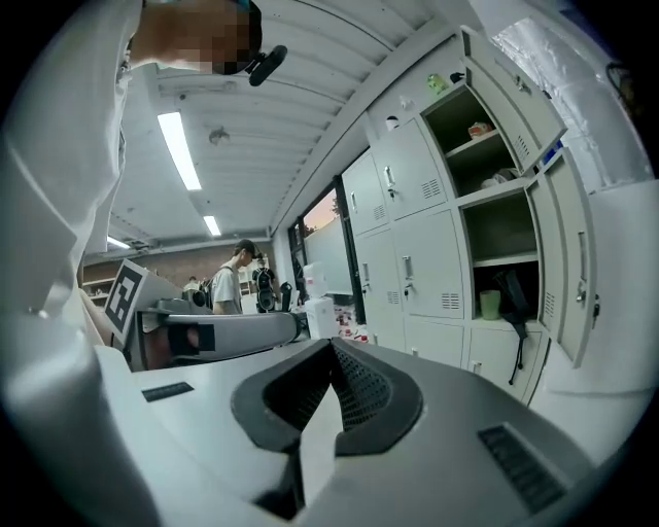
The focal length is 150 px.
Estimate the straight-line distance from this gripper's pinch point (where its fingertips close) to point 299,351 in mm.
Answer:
24

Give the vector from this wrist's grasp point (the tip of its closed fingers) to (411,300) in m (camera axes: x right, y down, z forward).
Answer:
(0.380, 0.113, 0.557)

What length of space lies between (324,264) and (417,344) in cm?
229.7

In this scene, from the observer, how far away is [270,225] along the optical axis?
14.380 feet

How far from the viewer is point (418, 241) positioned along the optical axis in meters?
0.607

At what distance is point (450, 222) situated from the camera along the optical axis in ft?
1.581

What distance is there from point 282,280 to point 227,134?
3.432 metres

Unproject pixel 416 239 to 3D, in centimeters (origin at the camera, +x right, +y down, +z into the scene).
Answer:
(36.8, -10.6, 61.2)

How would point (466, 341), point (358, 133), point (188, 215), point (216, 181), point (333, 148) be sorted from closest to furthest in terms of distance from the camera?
1. point (466, 341)
2. point (358, 133)
3. point (333, 148)
4. point (216, 181)
5. point (188, 215)

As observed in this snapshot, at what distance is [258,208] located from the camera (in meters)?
3.322

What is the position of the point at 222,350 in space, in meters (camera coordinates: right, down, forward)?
(-0.072, 0.058, 0.084)

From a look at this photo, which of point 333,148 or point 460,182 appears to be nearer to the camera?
point 460,182

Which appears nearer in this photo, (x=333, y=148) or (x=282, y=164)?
(x=333, y=148)

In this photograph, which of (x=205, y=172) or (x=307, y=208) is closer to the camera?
(x=205, y=172)

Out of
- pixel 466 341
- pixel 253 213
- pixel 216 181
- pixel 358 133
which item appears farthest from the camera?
pixel 253 213

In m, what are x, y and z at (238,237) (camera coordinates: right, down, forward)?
(-2.619, -0.765, 4.033)

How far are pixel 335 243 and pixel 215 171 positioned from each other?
2.165 metres

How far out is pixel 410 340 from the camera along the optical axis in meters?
0.678

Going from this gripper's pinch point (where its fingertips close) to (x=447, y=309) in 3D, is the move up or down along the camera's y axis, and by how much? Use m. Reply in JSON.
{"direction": "down", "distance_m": 0.126}

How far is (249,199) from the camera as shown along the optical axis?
2837mm

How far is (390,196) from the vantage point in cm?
65.1

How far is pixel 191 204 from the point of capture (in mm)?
2177

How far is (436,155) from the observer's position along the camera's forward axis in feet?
1.532

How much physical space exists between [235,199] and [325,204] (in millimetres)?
1823

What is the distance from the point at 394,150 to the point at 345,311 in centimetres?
218.5

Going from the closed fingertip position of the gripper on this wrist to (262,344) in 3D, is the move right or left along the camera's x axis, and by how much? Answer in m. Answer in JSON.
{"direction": "left", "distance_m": 0.037}

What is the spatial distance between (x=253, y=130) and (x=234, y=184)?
1194 mm
